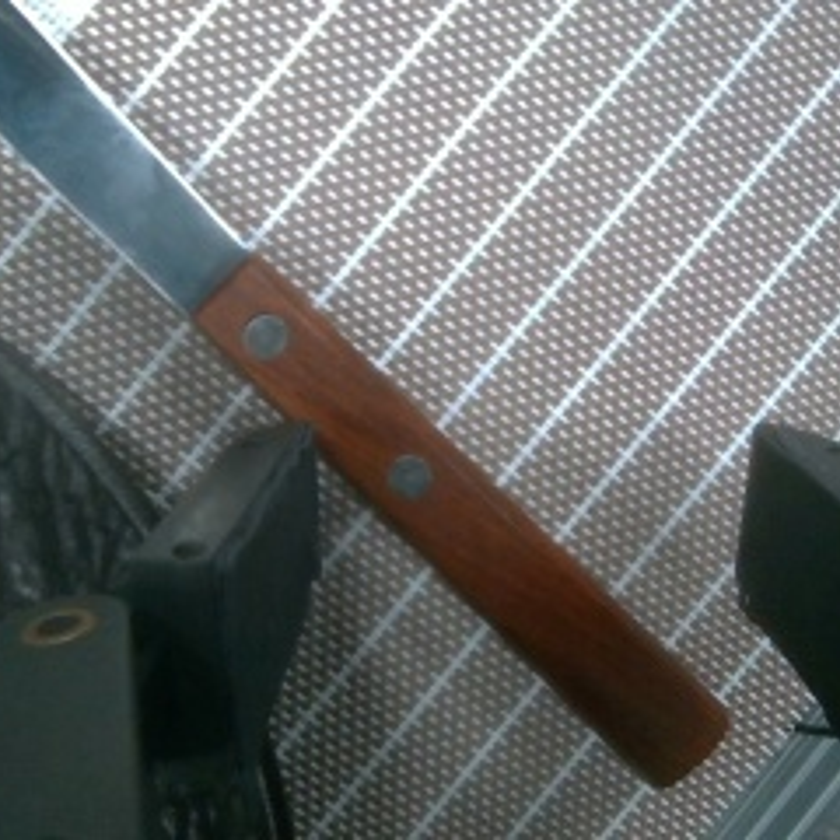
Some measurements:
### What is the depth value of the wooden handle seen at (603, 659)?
The depth is 113 millimeters.

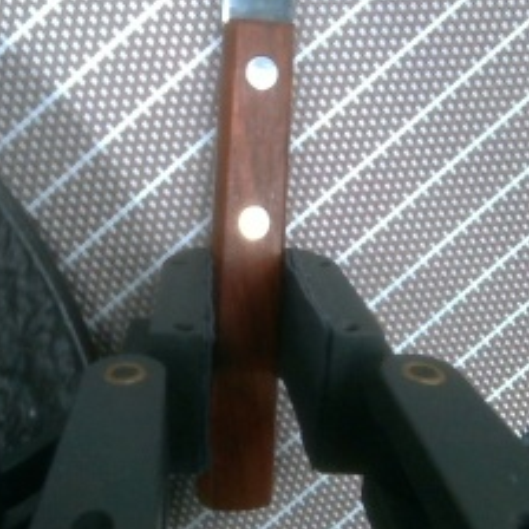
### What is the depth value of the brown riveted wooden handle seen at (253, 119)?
The depth is 82 millimeters.

